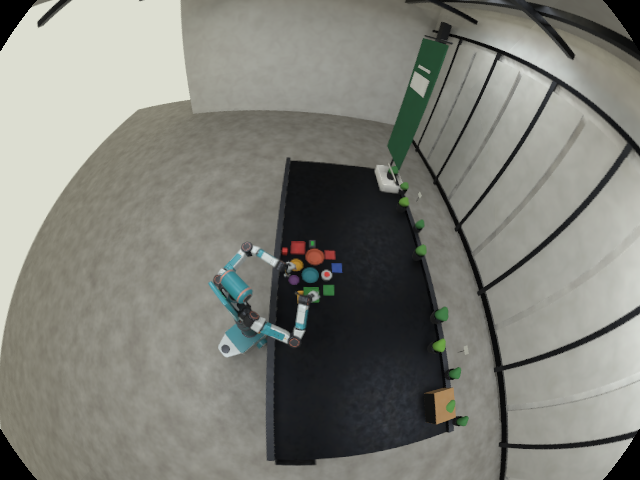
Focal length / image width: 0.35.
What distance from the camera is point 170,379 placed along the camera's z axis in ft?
6.210

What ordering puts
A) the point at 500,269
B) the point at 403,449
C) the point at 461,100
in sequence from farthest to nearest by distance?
1. the point at 461,100
2. the point at 500,269
3. the point at 403,449

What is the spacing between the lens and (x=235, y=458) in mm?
1501

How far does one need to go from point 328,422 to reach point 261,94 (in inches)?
279.04

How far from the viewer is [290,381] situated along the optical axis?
1.541m

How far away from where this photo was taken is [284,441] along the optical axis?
123.2 centimetres

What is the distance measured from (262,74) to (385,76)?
3.397 metres

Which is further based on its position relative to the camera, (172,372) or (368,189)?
(368,189)

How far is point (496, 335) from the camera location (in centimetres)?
253.6

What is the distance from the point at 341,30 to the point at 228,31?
2891 mm

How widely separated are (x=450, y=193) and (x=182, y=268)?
5005 millimetres

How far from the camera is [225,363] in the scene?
216.4 centimetres

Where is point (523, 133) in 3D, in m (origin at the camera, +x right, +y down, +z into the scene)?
(2.940, -1.538, 2.008)

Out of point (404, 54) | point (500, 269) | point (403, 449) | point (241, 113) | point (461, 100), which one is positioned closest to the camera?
point (403, 449)

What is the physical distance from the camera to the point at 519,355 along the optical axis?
1.932 meters

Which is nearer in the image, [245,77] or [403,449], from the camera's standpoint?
[403,449]

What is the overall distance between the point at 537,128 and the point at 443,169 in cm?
248.6

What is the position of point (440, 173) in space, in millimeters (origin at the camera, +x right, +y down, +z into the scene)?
(2666, -1471, 4309)

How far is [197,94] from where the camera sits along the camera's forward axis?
4987 millimetres

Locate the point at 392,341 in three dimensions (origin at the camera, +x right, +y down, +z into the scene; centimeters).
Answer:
(66.0, 92.4, 182.2)

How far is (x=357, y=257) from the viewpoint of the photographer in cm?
229.7

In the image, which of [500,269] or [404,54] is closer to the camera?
[500,269]

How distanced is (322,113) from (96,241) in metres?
6.568
